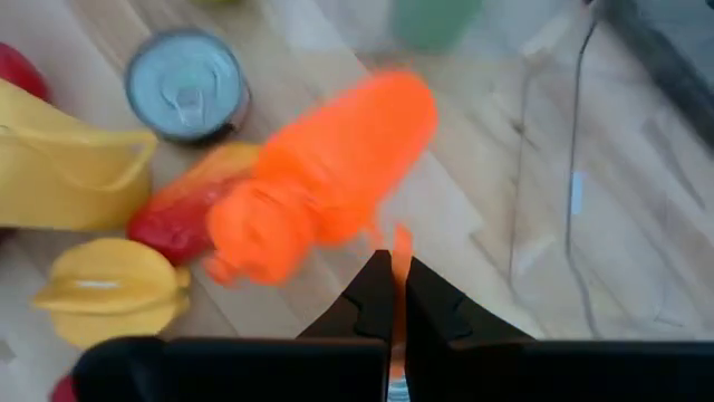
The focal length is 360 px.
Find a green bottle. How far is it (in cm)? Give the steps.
Position in the image: (430, 21)
Edge pixels: (392, 26), (468, 26)
Size in pixels = 468 - 392 = 76 px
Physical size: about 7.2 cm
Depth = focal length * physical size / size in pixels = 360 * 7.2 / 76 = 34.1 cm
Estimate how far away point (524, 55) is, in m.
0.340
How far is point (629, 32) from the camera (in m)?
0.349
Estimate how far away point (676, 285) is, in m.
0.327
